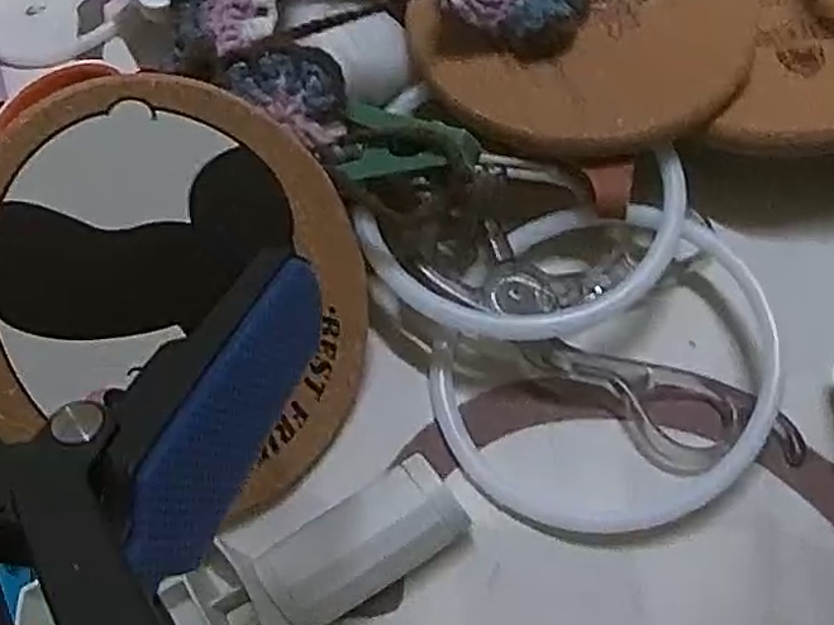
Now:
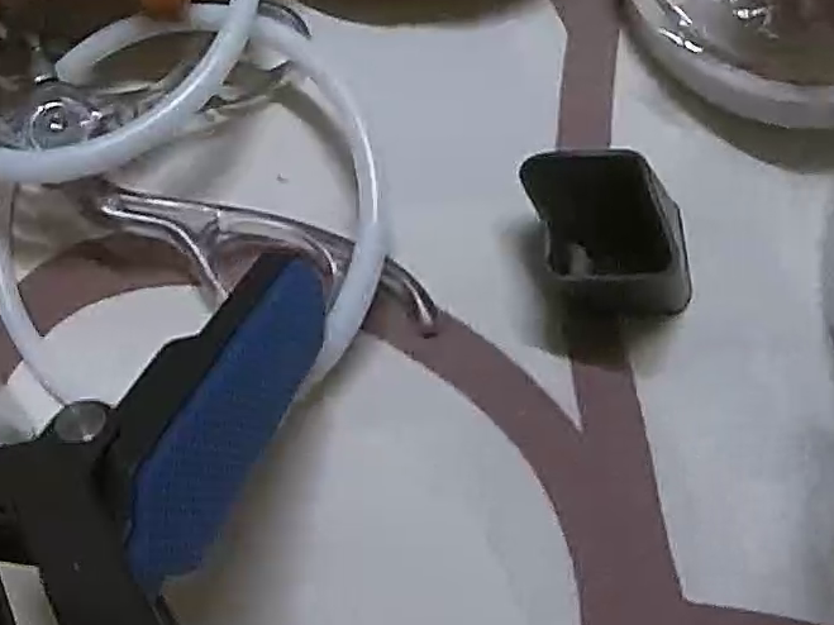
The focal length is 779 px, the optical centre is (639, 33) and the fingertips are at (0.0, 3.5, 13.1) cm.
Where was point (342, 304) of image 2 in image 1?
[743, 442]
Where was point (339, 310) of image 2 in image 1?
[740, 447]
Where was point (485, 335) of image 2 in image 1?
out of view
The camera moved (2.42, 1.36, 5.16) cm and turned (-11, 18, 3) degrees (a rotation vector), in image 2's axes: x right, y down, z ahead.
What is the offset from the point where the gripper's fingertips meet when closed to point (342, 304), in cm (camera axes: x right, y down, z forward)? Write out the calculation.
Match in image 1: (743, 442)
Lens distortion: too large to triangulate
Depth by eye ≈ 11.1 cm
Right of the camera ≈ -4.7 cm
Down from the camera ≈ 4.3 cm
From the fingertips = (right, down, depth) - fingertips = (-4.7, 4.3, 11.1) - (0.0, 3.5, 13.1) = (-4.7, 0.8, -2.0) cm
Is that point where the fingertips would close? maybe
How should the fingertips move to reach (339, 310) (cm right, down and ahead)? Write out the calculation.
Match in image 1: (740, 447)
Lens distortion: too large to triangulate
Depth by eye ≈ 11.1 cm
Right of the camera ≈ -4.7 cm
Down from the camera ≈ 4.4 cm
From the fingertips = (right, down, depth) - fingertips = (-4.7, 4.4, 11.1) - (0.0, 3.5, 13.1) = (-4.7, 0.9, -2.0) cm
Is that point where the fingertips would close? maybe
